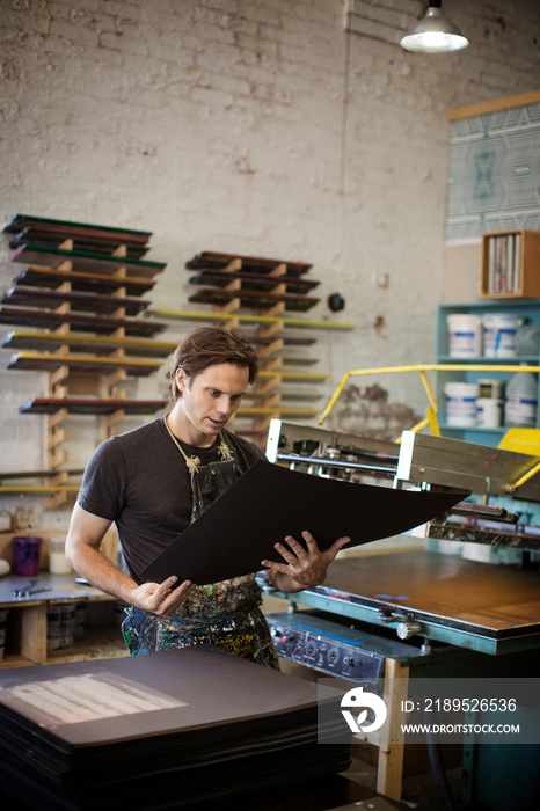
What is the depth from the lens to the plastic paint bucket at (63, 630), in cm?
352.3
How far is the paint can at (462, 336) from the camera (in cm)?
509.8
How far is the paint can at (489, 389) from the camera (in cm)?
506.2
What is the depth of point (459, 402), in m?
5.094
